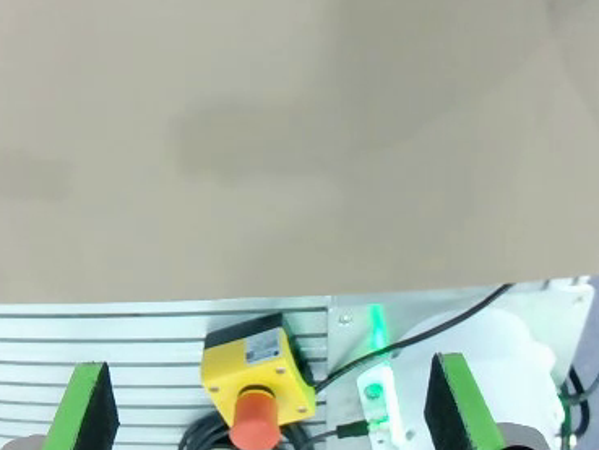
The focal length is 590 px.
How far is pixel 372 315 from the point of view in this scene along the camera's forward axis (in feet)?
1.577

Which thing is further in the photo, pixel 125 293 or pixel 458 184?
pixel 125 293

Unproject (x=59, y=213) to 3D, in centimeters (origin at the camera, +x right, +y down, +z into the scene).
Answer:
(-11.8, -0.5, 27.5)

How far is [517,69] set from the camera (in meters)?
0.247

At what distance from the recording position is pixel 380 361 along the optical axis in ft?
1.607

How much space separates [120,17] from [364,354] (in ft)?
1.174

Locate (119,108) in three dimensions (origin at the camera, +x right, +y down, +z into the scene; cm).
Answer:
(-7.9, -5.1, 24.8)

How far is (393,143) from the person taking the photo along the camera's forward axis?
26.5 centimetres

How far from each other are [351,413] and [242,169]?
343 millimetres

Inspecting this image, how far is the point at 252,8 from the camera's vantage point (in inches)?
9.00

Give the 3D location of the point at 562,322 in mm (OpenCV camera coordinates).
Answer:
(238, 89, 495)

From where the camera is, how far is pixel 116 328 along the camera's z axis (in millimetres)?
495

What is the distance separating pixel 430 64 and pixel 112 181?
0.155m

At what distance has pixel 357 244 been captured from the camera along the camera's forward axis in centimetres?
29.4

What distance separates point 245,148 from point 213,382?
0.252 meters

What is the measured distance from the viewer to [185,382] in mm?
532

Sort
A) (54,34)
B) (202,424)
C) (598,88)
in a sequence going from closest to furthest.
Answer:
(54,34) → (598,88) → (202,424)

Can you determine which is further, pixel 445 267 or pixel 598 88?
pixel 445 267

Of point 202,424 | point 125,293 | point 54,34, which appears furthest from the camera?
point 202,424

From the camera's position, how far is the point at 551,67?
24.7cm

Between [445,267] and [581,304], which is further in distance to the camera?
[581,304]

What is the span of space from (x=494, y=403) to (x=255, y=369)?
18.5 centimetres

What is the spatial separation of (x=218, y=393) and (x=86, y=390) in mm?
352
